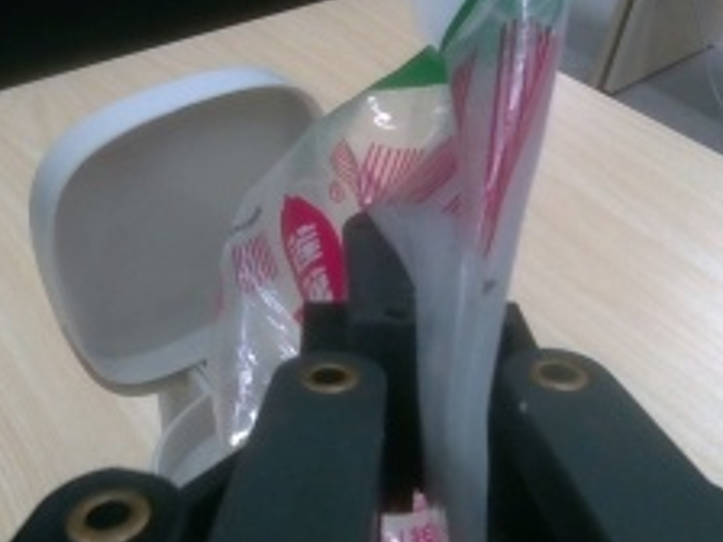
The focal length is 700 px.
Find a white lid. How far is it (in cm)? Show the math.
Position in the image: (146, 172)
Endpoints: (79, 354), (209, 73)
Size in the image = √((209 − 79)² + (354 − 73)²) = 310 px
Real size ≈ 7.1 cm
Distance = focal length × real size ÷ size in the image = 700 × 7.1 ÷ 310 = 16.0 cm
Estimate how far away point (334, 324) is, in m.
0.09
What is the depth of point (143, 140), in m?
0.14
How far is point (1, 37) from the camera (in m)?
0.49
